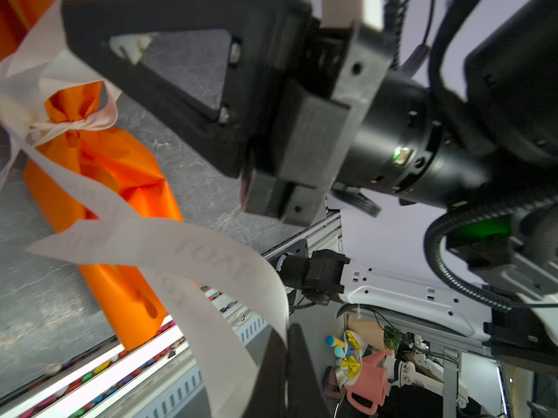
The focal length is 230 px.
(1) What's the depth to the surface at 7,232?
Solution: 201mm.
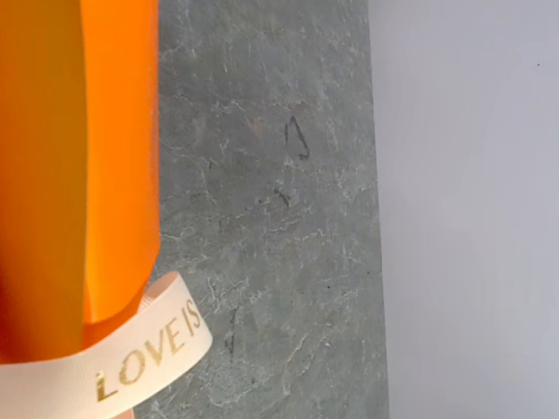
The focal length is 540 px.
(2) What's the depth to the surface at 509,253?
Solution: 690mm.
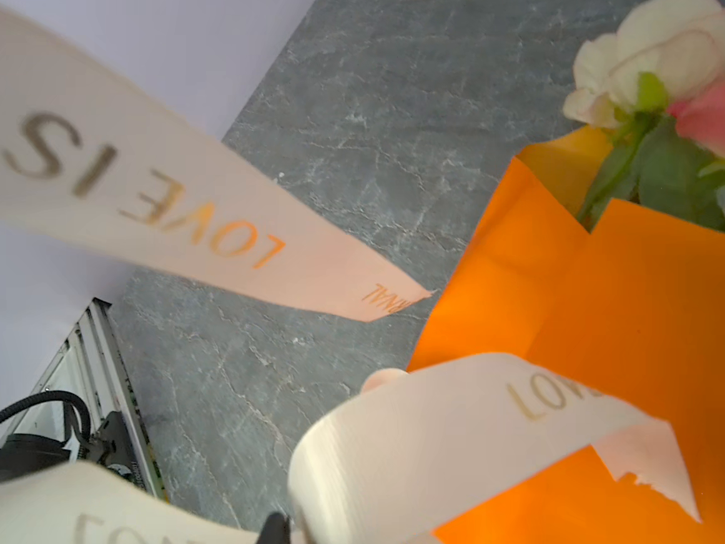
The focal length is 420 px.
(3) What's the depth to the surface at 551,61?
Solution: 345mm.
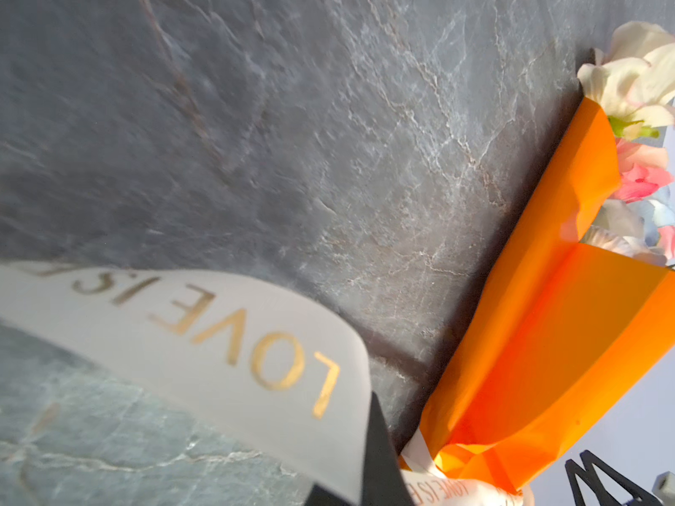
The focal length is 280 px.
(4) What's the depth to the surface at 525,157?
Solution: 198mm.
